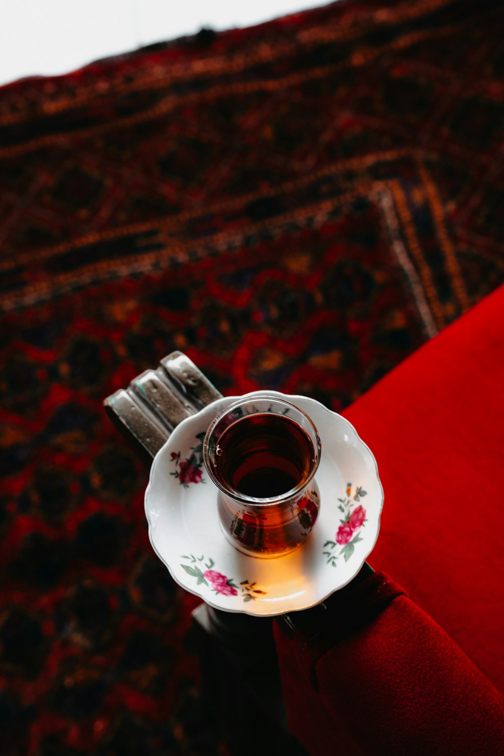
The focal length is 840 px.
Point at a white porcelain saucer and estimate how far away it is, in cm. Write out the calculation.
Position in the image: (251, 574)
Opposite edges: (149, 527), (381, 511)
Apparent span = sqrt((381 - 149)^2 + (527 - 511)^2) = 233 px
True span ≈ 11.3 cm
Distance = focal length * true span / apparent span = 840 * 11.3 / 233 = 40.7 cm
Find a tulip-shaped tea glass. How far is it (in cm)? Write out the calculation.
Position in the image: (263, 474)
Opposite edges: (256, 397), (272, 556)
Apparent span = sqrt((272 - 256)^2 + (556 - 397)^2) = 160 px
True span ≈ 7.7 cm
Distance = focal length * true span / apparent span = 840 * 7.7 / 160 = 40.4 cm
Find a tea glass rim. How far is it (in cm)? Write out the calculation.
Position in the image: (254, 498)
Opposite edges: (224, 407), (293, 497)
Apparent span = sqrt((293 - 224)^2 + (497 - 407)^2) = 113 px
True span ≈ 5.1 cm
Distance = focal length * true span / apparent span = 840 * 5.1 / 113 = 37.9 cm
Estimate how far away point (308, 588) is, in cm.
38.9
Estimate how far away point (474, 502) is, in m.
0.515
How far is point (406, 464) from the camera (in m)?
0.527
